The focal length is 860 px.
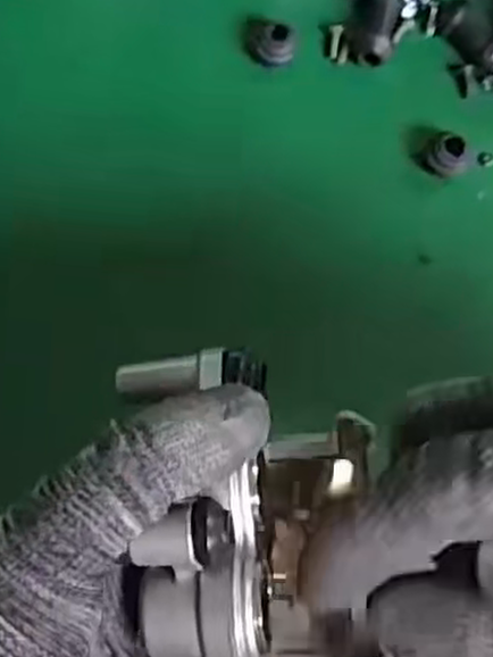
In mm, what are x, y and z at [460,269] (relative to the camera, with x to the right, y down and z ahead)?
(87, -23, 369)

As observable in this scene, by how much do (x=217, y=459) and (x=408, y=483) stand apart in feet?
0.143

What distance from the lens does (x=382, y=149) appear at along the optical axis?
14.88 inches

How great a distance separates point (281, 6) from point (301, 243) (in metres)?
0.101

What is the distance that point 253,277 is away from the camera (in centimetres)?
39.0

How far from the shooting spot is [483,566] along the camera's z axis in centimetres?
19.2

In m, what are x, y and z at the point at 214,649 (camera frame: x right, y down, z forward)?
(-0.008, 0.079, 0.206)

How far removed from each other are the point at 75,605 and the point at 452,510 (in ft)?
0.280

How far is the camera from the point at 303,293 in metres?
0.384

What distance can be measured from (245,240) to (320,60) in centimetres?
7.9

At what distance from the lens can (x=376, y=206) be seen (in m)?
0.376

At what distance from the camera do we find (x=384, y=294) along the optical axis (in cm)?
37.2

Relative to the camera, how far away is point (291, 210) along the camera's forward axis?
15.25 inches

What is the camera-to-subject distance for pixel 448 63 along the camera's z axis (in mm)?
389

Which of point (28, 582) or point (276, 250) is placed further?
point (276, 250)

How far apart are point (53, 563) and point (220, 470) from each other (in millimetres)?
45

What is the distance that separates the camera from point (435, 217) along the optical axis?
37.0cm

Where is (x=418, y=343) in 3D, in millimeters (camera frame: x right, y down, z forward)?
(70, 7, 365)

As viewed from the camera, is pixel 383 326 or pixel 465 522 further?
pixel 383 326

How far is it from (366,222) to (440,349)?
6.2cm
